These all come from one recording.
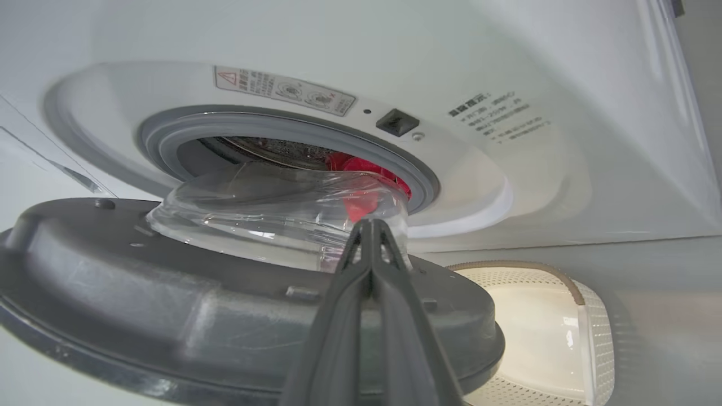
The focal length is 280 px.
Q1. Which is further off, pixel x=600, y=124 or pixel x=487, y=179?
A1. pixel x=487, y=179

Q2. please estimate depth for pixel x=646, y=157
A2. approx. 156 mm

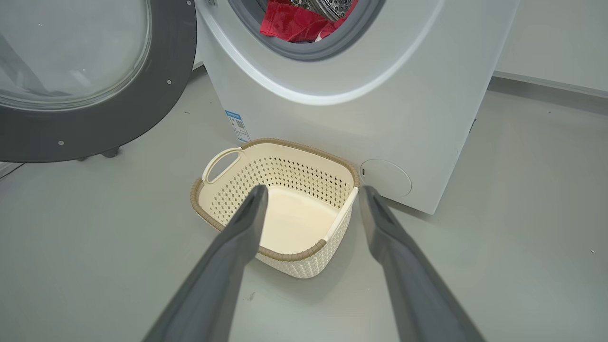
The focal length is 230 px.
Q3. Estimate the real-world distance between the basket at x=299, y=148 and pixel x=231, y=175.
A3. approx. 162 mm

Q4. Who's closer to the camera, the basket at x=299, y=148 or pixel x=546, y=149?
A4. the basket at x=299, y=148

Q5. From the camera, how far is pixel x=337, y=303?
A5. approx. 430 mm

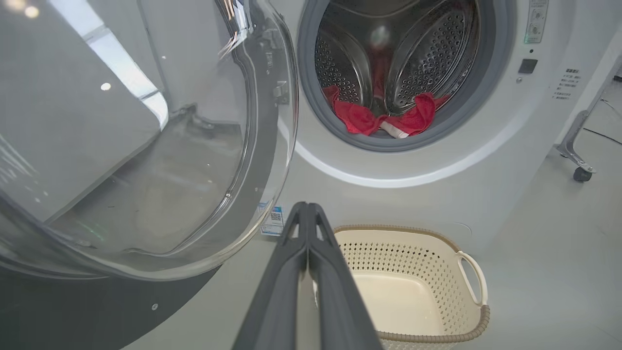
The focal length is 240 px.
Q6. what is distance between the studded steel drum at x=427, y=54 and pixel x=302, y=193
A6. approx. 534 mm

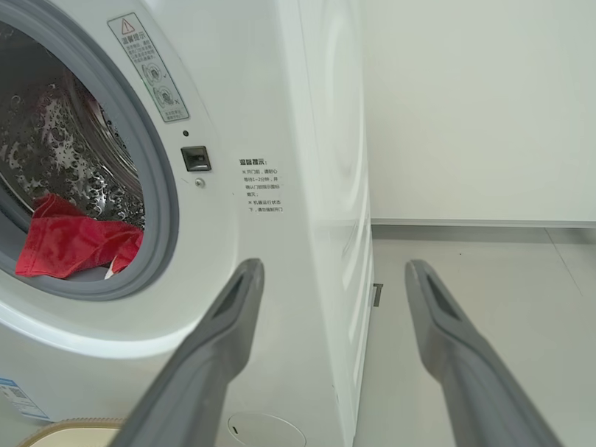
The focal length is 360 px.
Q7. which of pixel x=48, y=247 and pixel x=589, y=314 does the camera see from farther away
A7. pixel x=589, y=314

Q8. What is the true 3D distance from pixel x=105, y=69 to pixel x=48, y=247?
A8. approx. 295 mm

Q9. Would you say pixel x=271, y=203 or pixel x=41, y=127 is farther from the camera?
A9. pixel x=41, y=127

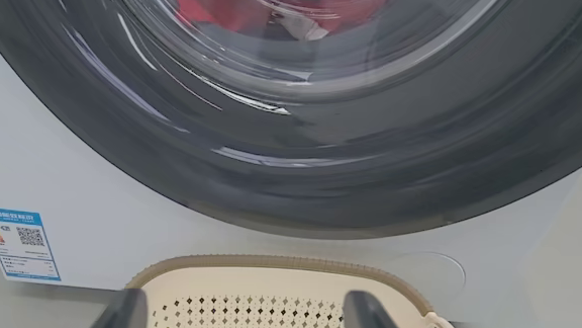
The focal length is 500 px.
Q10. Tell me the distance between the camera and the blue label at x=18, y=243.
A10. approx. 526 mm

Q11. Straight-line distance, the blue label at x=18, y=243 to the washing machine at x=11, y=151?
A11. approx. 127 mm

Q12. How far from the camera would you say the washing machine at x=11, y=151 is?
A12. approx. 458 mm

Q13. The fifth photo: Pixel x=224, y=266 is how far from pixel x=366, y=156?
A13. approx. 177 mm

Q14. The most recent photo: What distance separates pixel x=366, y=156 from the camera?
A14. approx. 397 mm

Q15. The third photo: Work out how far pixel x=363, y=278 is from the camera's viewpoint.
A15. approx. 576 mm

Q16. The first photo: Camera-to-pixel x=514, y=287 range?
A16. approx. 473 mm

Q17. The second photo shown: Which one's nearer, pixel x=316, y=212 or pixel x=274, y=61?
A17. pixel x=274, y=61

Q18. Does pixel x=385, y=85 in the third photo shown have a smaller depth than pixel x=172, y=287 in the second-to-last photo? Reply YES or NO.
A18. NO

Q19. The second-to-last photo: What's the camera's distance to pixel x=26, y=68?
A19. approx. 586 mm

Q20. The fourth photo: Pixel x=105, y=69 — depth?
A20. approx. 306 mm

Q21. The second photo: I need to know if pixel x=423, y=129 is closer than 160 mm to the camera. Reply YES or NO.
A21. NO

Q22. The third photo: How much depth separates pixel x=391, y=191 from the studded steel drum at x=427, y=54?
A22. approx. 148 mm

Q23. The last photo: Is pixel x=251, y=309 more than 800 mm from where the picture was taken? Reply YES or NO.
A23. NO

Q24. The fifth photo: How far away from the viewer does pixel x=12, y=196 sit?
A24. approx. 489 mm

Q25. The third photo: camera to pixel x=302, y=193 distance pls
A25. approx. 549 mm

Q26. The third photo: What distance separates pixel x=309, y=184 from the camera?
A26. approx. 530 mm

